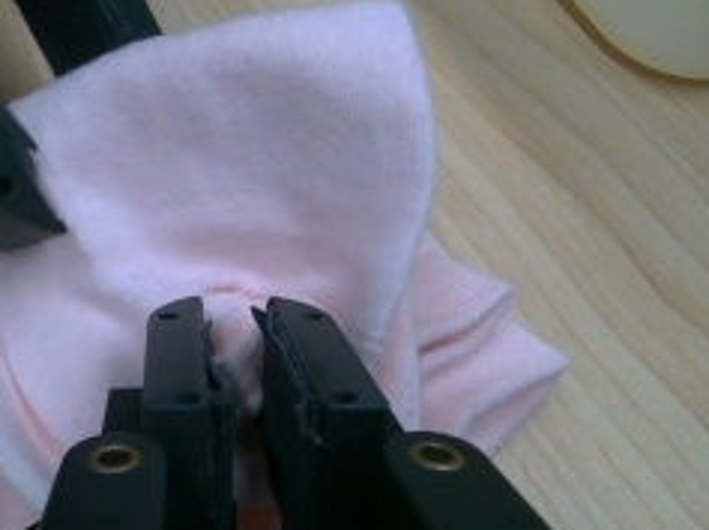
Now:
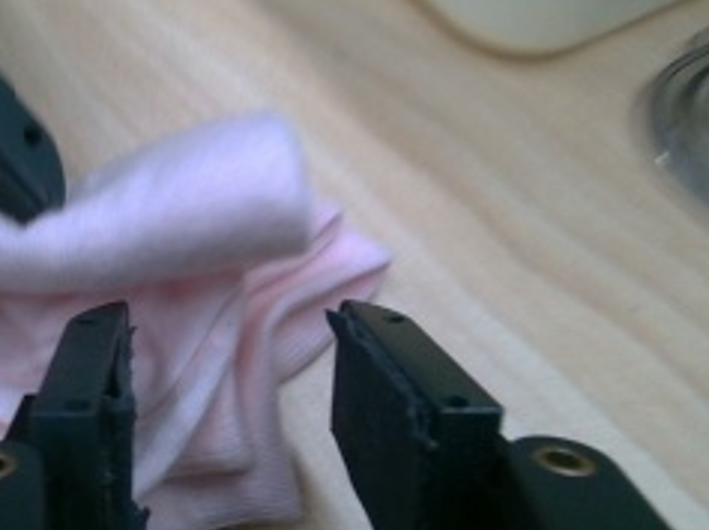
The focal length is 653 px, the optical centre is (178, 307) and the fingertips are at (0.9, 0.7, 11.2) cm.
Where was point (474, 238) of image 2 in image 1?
[615, 267]
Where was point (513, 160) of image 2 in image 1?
[660, 189]
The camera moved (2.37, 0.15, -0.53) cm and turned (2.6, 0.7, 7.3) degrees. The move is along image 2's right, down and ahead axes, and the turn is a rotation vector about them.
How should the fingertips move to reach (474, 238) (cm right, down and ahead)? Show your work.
Same point in image 1: (615, 267)
Lens distortion: small
With the camera's turn undone = (615, 267) rotated by (-2.6, -0.7, -7.3) degrees = (595, 243)
Parallax in x = 595 - 474 = 121 px
Pixels from centre = 595 - 178 = 417 px
Depth = (focal length * move right - pixels from centre * move ahead) / parallax = (653 * 2.37 - 417 * (-0.53)) / 121 = (1547.61 - (-221.01)) / 121 = 1768.62 / 121 = 14.6 cm
Right of the camera = (x - centre x) * depth / focal length = (474 - 178) * 14.6 / 653 = 6.6 cm
Down from the camera = (y - centre y) * depth / focal length = (238 - 307) * 14.6 / 653 = -1.5 cm
From the fingertips = (right, down, depth) - fingertips = (6.6, -1.5, 14.6) - (0.9, 0.7, 11.2) = (5.7, -2.2, 3.4) cm
Would closing now pinch that exact spot? no
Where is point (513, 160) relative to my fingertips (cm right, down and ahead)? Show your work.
Same point in image 1: (660, 189)
Lens distortion: small
With the camera's turn undone = (660, 189) rotated by (-2.6, -0.7, -7.3) degrees = (627, 162)
Parallax in x = 627 - 513 = 114 px
Pixels from centre = 627 - 178 = 449 px
Depth = (focal length * move right - pixels from centre * move ahead) / parallax = (653 * 2.37 - 449 * (-0.53)) / 114 = (1547.61 - (-237.97)) / 114 = 1785.58 / 114 = 15.7 cm
Right of the camera = (x - centre x) * depth / focal length = (513 - 178) * 15.7 / 653 = 8.1 cm
Down from the camera = (y - centre y) * depth / focal length = (160 - 307) * 15.7 / 653 = -3.5 cm
From the fingertips = (right, down, depth) - fingertips = (8.1, -3.5, 15.7) - (0.9, 0.7, 11.2) = (7.2, -4.2, 4.5) cm
Would closing now pinch that exact spot? no
